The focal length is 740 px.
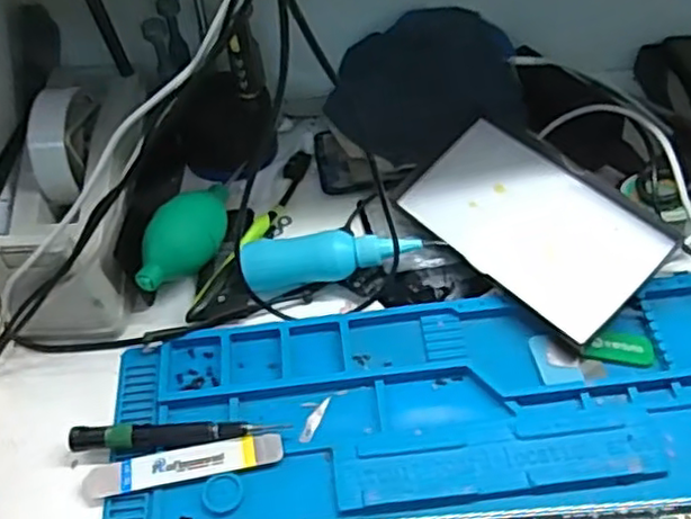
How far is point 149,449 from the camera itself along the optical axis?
44.6cm

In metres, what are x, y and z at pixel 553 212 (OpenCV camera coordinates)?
(0.146, -0.033, 0.519)

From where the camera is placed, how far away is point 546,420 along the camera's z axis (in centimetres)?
44.7

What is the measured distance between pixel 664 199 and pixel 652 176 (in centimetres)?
1.8

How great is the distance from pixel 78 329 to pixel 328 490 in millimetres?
202

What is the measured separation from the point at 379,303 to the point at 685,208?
21.5 centimetres

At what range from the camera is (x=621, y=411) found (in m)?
0.450

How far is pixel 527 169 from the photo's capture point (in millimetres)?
537

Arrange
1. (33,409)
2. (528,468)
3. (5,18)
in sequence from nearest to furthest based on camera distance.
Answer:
(528,468) → (33,409) → (5,18)

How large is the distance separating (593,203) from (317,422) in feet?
0.789

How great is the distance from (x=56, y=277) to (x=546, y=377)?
31.3 centimetres

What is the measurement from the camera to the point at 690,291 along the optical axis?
0.496m

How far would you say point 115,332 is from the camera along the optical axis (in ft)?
1.670

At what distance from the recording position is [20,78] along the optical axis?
1.796ft

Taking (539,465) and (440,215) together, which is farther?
(440,215)

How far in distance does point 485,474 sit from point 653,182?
0.234 metres

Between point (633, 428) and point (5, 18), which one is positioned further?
point (5, 18)

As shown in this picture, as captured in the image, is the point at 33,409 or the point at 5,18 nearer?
the point at 33,409

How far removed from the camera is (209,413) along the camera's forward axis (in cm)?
46.1

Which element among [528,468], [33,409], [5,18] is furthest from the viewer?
[5,18]

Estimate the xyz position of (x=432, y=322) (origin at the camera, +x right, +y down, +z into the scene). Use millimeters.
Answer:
(59, 43, 498)

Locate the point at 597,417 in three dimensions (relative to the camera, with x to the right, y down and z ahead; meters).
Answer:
(0.152, 0.095, 0.447)

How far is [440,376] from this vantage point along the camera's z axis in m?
0.473
